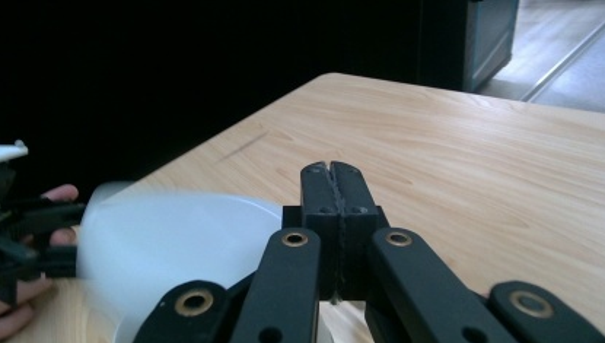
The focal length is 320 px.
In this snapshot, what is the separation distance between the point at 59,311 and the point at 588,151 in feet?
1.61

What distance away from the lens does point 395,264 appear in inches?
2.53

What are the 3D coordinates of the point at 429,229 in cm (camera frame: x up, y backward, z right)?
(-4.7, -25.6, 10.2)

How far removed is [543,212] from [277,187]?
0.24 m

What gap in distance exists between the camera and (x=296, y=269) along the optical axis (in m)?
0.06

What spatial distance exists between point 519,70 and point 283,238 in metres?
2.03

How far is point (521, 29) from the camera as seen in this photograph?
2.06 meters

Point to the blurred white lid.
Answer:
(175, 238)

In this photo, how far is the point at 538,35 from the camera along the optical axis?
1.94 metres

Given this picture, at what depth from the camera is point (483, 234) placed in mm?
240

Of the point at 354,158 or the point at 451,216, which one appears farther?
the point at 354,158

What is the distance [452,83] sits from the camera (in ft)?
4.23

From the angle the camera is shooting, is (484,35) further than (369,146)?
Yes

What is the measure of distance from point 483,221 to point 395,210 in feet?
0.22

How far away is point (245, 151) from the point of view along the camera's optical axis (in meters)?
0.43

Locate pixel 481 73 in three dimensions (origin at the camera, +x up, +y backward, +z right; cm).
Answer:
(45.5, -146.8, 83.5)

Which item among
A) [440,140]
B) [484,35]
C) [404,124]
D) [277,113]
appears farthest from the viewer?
[484,35]

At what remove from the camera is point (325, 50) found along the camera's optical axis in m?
0.92
